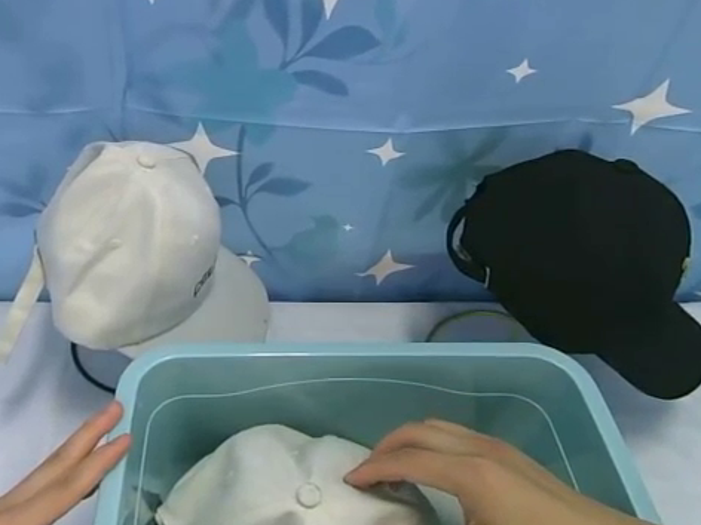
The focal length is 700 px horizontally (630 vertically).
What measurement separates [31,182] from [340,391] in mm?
338

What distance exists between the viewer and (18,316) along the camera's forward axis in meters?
0.523

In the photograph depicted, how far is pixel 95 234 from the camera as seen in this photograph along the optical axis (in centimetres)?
49.0

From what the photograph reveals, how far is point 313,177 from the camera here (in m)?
0.612

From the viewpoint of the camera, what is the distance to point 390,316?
766 mm

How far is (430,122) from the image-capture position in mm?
575

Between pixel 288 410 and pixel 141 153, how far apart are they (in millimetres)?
256

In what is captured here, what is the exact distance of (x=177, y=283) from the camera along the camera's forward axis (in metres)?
0.525

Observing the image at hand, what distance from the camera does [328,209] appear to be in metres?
0.652

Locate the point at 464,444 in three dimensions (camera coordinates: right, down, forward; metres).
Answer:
(0.063, 0.114, 0.422)

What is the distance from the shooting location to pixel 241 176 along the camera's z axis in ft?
2.021

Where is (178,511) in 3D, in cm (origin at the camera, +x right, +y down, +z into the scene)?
(-11.5, 18.2, 47.2)

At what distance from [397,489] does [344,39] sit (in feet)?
1.136

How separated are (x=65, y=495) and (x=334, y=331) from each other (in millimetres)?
375

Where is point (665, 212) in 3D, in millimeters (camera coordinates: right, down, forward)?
(233, -43, 550)

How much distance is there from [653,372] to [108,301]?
1.418ft

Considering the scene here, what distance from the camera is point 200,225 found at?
52.1cm

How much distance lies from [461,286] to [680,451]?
25.4 cm
